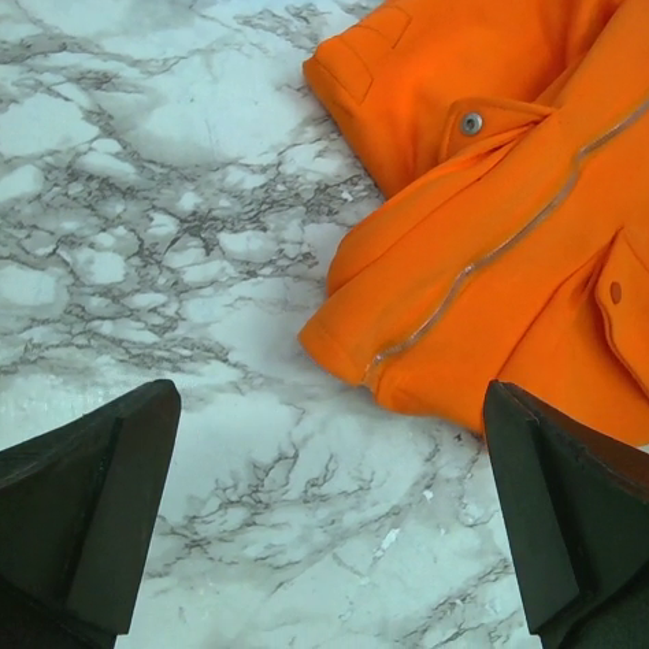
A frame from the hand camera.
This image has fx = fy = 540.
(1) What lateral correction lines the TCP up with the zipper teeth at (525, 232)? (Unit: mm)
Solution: right 117
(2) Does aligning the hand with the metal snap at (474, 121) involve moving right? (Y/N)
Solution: Y
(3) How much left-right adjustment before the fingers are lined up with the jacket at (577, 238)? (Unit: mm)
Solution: right 160
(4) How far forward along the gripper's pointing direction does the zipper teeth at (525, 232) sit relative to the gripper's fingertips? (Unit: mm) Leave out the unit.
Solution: 188
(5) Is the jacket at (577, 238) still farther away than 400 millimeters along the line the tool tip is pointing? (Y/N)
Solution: N
